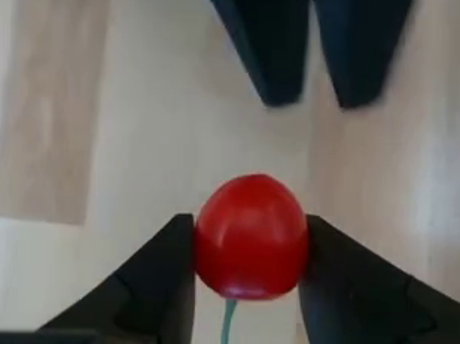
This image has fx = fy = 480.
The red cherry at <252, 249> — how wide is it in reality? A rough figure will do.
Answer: 2 centimeters
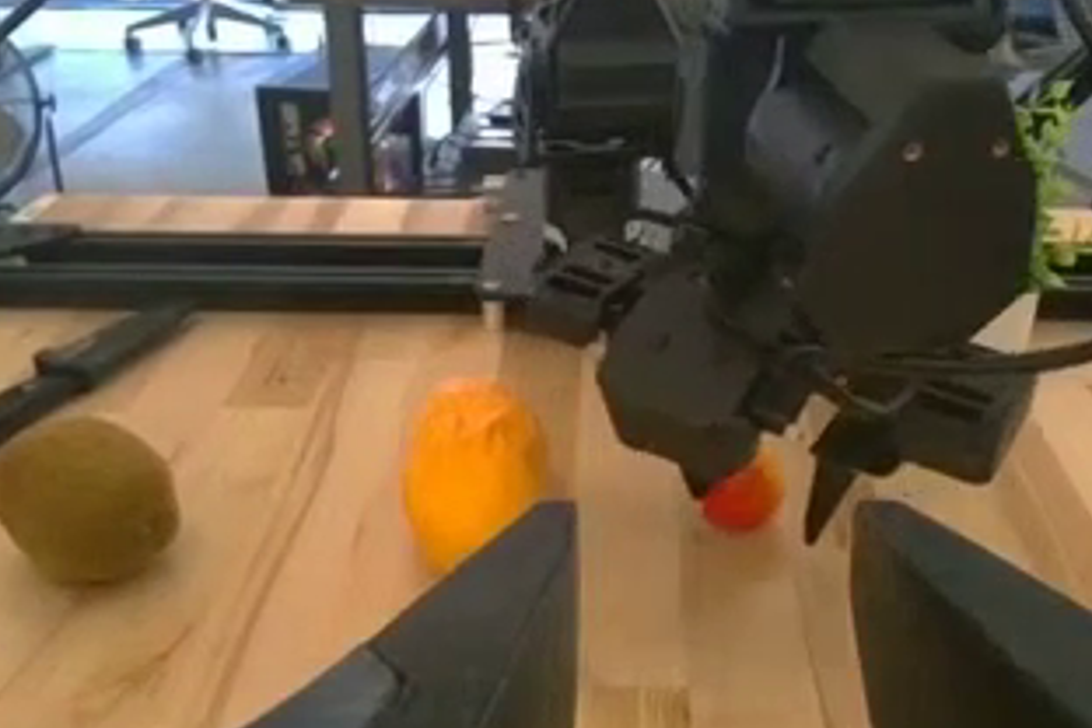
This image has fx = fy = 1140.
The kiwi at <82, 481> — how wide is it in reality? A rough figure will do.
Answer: 7 centimeters
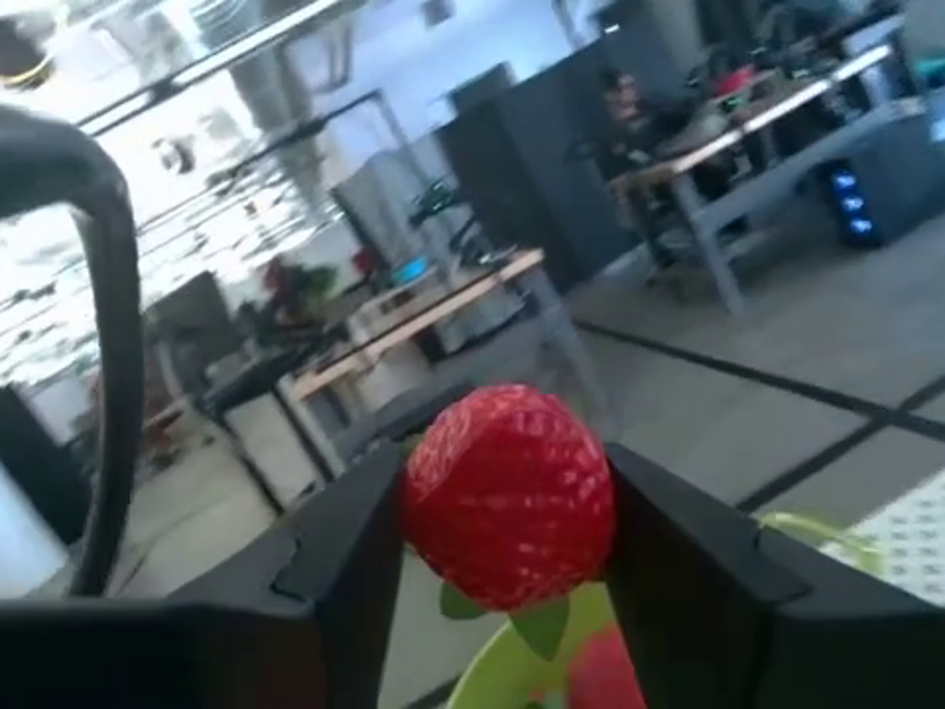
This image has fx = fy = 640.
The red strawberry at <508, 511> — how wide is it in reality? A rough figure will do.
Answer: 3 centimeters
